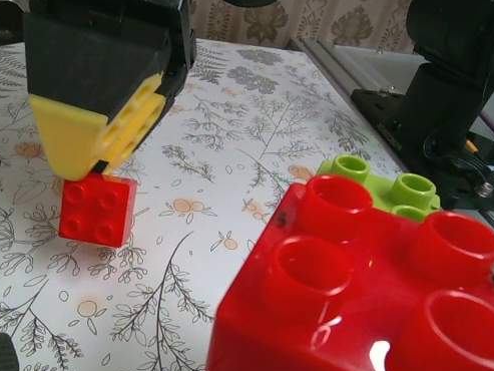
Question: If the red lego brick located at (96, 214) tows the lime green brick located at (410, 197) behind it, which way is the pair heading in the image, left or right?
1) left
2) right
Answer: 1) left

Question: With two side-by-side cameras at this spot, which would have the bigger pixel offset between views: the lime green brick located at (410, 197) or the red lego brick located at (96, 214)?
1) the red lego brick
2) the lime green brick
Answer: 2) the lime green brick

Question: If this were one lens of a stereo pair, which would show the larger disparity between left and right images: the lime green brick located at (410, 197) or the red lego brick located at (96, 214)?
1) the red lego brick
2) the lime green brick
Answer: 2) the lime green brick

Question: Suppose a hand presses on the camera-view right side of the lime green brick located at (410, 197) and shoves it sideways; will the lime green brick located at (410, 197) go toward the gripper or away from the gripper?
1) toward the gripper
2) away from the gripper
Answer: 1) toward the gripper

